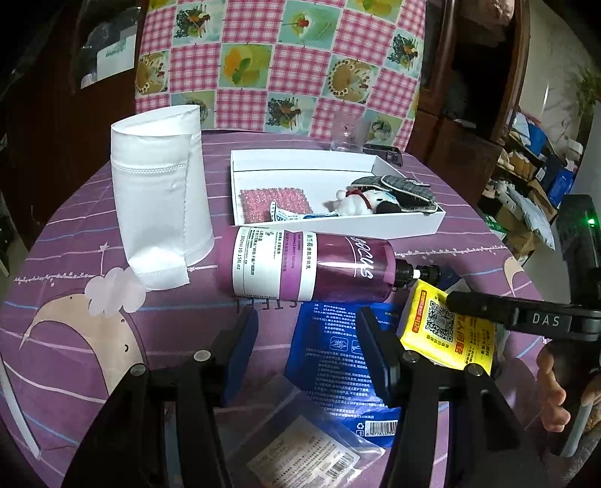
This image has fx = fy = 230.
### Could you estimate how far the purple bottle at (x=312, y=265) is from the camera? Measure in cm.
15.8 cm

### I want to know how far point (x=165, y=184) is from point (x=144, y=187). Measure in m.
0.016 m

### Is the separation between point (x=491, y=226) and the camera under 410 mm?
no

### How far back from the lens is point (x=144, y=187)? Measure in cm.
12.7 cm

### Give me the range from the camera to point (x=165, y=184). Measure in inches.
5.4 in

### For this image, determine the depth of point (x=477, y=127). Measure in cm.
51.7 cm

